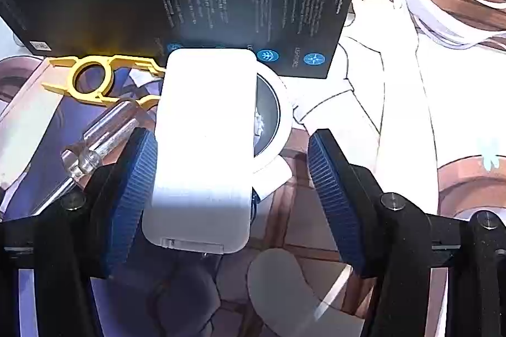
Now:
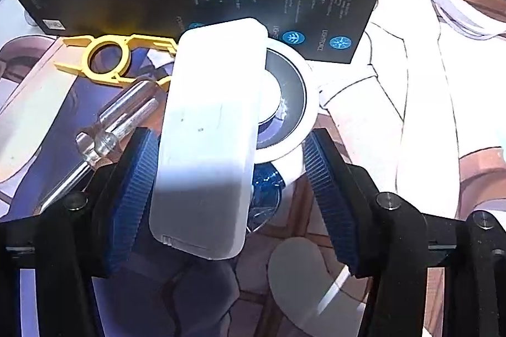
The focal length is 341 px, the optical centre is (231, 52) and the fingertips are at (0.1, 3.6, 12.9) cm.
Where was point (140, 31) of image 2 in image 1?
[122, 51]
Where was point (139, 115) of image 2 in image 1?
[120, 134]
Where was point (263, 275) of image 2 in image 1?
[243, 285]
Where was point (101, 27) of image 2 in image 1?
[85, 48]
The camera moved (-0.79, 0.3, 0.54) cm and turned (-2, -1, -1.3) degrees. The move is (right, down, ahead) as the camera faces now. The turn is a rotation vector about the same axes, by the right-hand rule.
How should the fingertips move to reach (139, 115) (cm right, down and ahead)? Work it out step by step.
Same point in image 1: (120, 134)
Lens distortion: too large to triangulate
Estimated depth ≈ 13.4 cm
Right of the camera = (x - centre x) × depth / focal length = (139 - 231) × 13.4 / 341 = -3.6 cm
Down from the camera = (y - centre y) × depth / focal length = (115 - 52) × 13.4 / 341 = 2.5 cm
Offset = (right, down, depth) - fingertips = (-3.6, 2.5, 13.4) - (0.1, 3.6, 12.9) = (-3.7, -1.1, 0.5) cm
Is that point where the fingertips would close? maybe
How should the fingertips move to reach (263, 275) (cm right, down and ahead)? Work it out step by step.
Same point in image 1: (243, 285)
Lens distortion: too large to triangulate
Estimated depth ≈ 11.4 cm
Right of the camera ≈ 1.3 cm
Down from the camera ≈ 8.9 cm
Offset = (right, down, depth) - fingertips = (1.3, 8.9, 11.4) - (0.1, 3.6, 12.9) = (1.2, 5.3, -1.5) cm
Is that point where the fingertips would close? no
